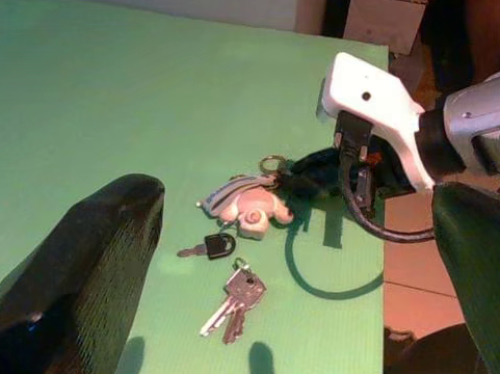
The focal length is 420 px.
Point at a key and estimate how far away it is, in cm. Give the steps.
Location: (218, 244)
Opposite edges: (178, 255), (234, 241)
Size in the image = √((234 - 178)² + (255 - 241)²) = 58 px
Actual size ≈ 4.1 cm
Depth = focal length × actual size / size in the image = 420 × 4.1 / 58 = 29.7 cm
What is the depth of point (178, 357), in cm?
24.9
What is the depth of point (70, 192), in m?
0.327
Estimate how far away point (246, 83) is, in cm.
44.3
